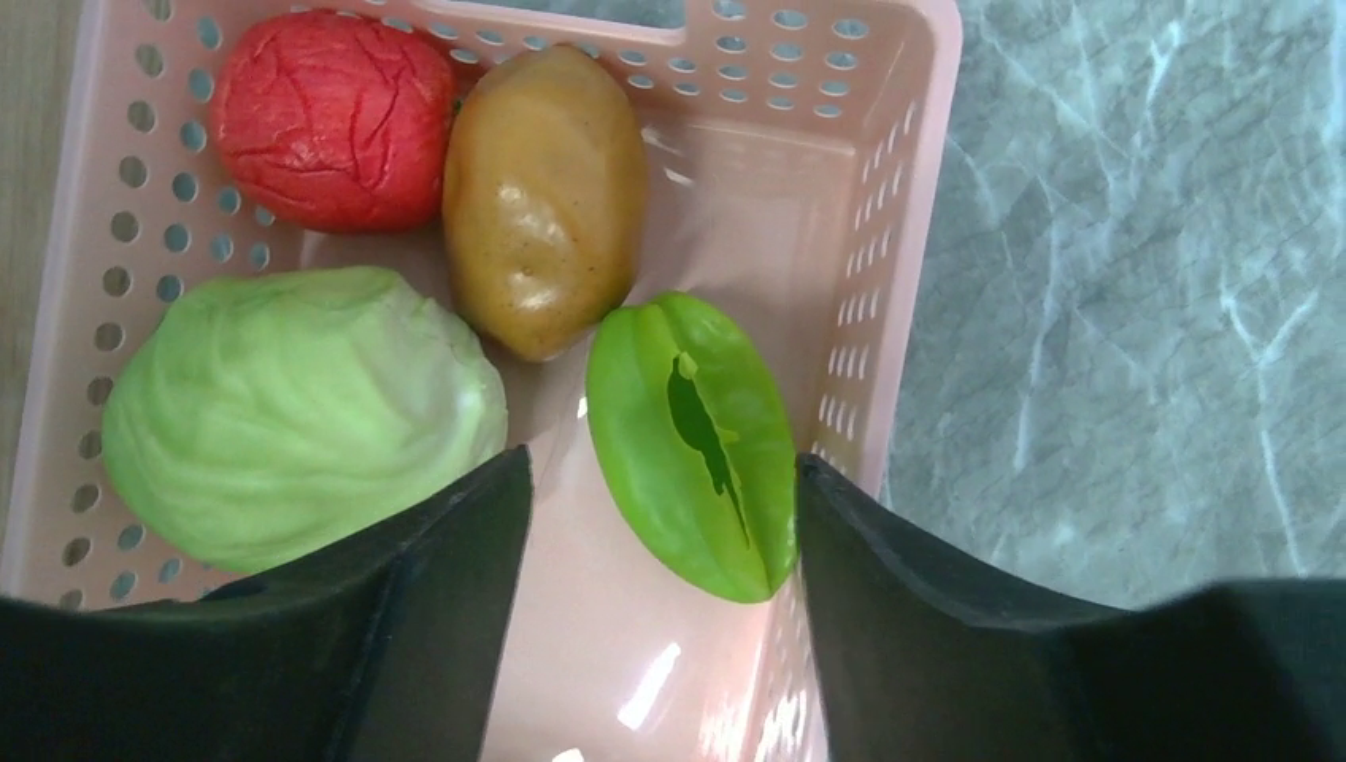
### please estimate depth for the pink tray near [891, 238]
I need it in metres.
0.160m

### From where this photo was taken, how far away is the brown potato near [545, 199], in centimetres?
18.0cm

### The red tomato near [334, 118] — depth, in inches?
7.2in

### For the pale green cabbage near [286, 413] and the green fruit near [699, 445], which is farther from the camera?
the green fruit

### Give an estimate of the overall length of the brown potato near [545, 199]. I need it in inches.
3.6in

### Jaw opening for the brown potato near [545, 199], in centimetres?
5.7cm

